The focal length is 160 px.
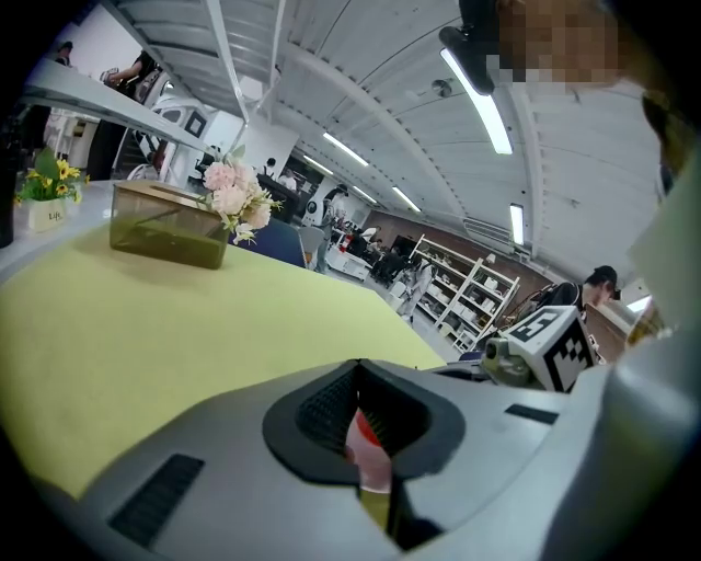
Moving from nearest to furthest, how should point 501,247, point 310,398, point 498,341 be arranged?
point 310,398 < point 498,341 < point 501,247

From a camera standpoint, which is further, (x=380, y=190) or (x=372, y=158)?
(x=380, y=190)

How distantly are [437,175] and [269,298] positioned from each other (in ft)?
12.449

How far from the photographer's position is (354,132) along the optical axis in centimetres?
286.5

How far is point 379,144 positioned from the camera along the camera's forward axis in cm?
291.6

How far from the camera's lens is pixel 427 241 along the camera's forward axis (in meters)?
4.588

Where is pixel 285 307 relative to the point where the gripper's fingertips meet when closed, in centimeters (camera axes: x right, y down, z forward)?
(-12.5, -0.6, 16.7)

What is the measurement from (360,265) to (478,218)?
3183 mm

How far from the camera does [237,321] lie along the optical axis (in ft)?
0.625

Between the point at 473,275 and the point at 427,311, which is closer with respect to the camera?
the point at 473,275

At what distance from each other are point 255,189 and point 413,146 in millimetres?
3261

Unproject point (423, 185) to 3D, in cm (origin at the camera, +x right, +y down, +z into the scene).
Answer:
(178.0, -236.9, 364.3)

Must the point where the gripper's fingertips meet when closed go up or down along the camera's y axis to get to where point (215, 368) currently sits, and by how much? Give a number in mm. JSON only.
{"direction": "down", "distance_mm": 33}

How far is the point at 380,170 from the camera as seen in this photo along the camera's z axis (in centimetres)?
411.7

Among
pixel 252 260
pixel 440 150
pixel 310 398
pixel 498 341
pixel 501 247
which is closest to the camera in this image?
pixel 310 398

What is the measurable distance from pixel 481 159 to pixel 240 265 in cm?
313.1

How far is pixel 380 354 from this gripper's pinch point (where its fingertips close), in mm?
212

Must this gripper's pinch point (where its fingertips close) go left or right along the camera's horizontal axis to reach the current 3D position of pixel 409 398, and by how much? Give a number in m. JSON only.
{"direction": "right", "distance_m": 0.019}

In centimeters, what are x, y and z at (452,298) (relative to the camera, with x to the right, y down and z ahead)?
(260.0, 47.5, 389.4)

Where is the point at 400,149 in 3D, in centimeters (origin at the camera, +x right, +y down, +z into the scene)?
(95.8, -260.5, 273.6)

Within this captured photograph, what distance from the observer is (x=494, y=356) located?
0.135 m

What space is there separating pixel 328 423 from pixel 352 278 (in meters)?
3.646

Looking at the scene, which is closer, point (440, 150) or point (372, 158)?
point (440, 150)

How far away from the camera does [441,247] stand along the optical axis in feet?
13.967

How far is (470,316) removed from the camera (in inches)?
129.68

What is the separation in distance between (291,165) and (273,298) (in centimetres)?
601.8

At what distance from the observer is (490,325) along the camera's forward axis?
114.72 inches
